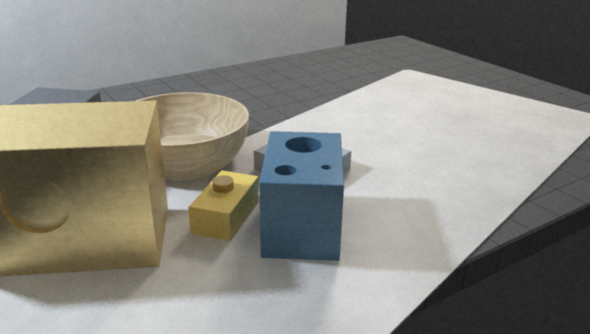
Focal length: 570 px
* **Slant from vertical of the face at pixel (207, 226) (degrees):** 0°
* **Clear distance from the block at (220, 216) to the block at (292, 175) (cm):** 0.9 centimetres
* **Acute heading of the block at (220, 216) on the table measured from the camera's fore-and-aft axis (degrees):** 17°
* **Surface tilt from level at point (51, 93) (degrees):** 0°
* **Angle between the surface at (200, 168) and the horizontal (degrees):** 60°
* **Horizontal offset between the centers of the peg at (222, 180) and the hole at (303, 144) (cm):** 6.4 centimetres
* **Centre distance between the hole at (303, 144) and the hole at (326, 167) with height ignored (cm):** 4.1 centimetres
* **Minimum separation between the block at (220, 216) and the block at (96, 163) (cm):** 2.0 centimetres
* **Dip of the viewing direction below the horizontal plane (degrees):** 27°
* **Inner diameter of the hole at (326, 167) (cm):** 0.8 centimetres
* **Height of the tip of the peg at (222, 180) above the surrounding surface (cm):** 0.7 centimetres
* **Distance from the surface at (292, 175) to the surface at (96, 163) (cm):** 13.1 centimetres
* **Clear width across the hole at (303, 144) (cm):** 2.9 centimetres
